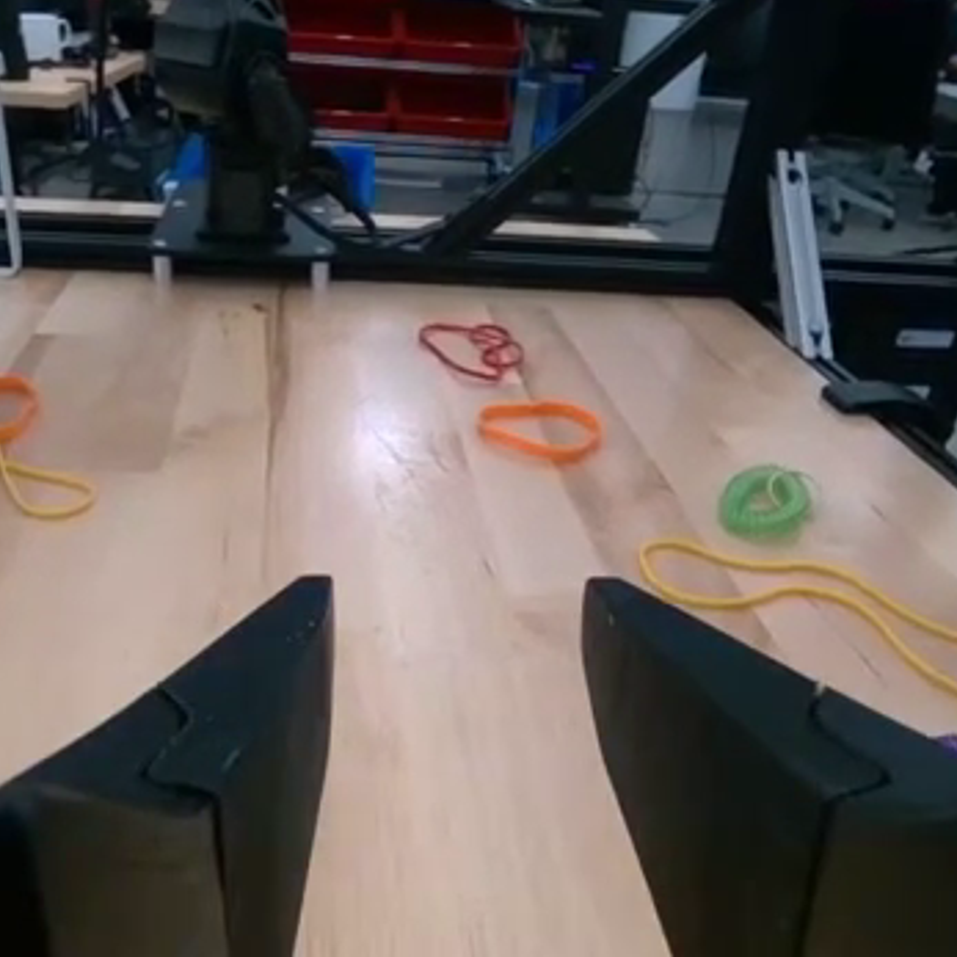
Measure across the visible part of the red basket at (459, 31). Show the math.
Physical size ≈ 48.8 cm
Opposite edges: (397, 29), (519, 35)
Size in pixels = sqrt((519 - 397)^2 + (35 - 29)^2) = 122 px
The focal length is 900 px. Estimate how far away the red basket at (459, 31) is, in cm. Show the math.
Depth = focal length * physical size / size in pixels = 900 * 48.8 / 122 = 360.0 cm
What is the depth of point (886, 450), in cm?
45.9
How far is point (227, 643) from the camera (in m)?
0.087
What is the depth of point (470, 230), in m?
0.627
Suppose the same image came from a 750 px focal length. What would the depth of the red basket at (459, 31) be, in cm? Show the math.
Depth = focal length * physical size / size in pixels = 750 * 48.8 / 122 = 300.0 cm
